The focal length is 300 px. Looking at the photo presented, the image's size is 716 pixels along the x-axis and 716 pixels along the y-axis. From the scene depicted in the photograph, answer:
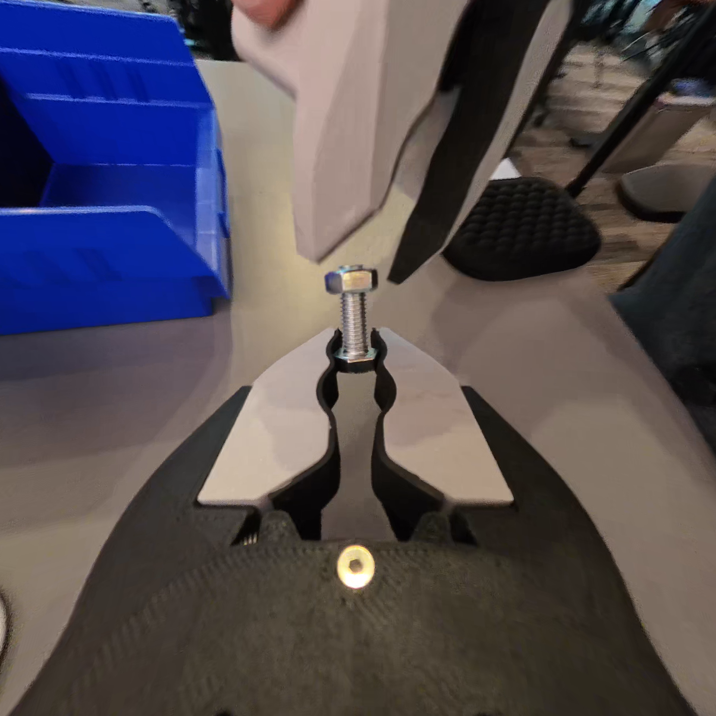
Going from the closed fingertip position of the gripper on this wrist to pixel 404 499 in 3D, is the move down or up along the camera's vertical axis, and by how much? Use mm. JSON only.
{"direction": "down", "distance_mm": 43}

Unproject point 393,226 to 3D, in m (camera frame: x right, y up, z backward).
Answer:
(0.037, 0.134, -0.305)

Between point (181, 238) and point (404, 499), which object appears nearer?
point (404, 499)

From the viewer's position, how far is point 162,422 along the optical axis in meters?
0.190

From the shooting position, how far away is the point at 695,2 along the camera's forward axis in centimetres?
209.7

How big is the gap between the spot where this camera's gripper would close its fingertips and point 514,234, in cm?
24.1

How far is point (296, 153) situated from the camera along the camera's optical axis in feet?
0.207

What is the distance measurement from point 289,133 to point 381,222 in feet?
0.563

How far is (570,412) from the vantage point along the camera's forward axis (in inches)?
9.15

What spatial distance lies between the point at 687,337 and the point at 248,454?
33.3 centimetres

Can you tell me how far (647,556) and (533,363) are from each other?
0.460 ft

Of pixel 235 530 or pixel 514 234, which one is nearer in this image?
pixel 235 530

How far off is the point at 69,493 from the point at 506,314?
1.090ft

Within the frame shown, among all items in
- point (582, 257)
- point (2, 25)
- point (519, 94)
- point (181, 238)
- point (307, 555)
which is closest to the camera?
point (307, 555)

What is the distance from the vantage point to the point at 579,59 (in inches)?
110.15

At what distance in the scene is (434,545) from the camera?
5.2 cm

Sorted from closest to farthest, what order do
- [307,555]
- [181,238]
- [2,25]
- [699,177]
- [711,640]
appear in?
[307,555] < [181,238] < [711,640] < [2,25] < [699,177]

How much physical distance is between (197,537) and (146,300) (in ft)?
0.620

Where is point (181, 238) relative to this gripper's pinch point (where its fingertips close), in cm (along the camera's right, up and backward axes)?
(-9.0, 5.0, -1.1)

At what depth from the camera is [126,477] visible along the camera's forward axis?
17.4 cm

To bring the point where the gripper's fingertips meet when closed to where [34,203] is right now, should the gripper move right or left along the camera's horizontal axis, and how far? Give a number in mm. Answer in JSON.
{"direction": "left", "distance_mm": 264}

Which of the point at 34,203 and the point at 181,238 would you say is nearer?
the point at 181,238

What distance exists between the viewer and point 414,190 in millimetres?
115

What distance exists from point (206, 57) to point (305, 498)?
8.881 ft

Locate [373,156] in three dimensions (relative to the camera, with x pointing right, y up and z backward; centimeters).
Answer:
(0.3, 4.1, -6.1)

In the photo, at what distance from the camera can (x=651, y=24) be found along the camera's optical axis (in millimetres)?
2909

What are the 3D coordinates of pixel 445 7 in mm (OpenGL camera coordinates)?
(16, 64, -54)
